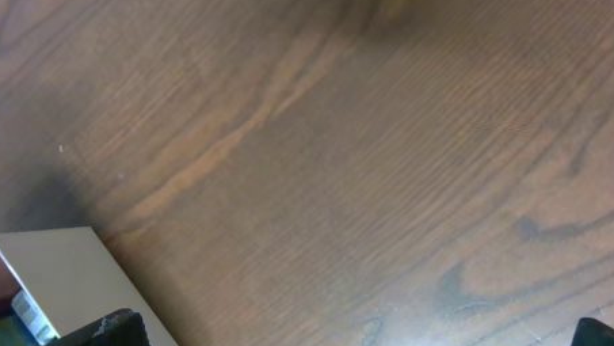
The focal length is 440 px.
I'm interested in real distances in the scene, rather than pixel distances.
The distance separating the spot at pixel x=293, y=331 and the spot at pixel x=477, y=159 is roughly 20 centimeters.
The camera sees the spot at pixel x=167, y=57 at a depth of 41 centimeters.
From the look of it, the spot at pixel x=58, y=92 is 44 centimeters from the camera.
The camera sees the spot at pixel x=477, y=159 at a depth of 32 centimeters.
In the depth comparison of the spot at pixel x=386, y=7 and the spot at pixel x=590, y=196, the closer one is the spot at pixel x=590, y=196.
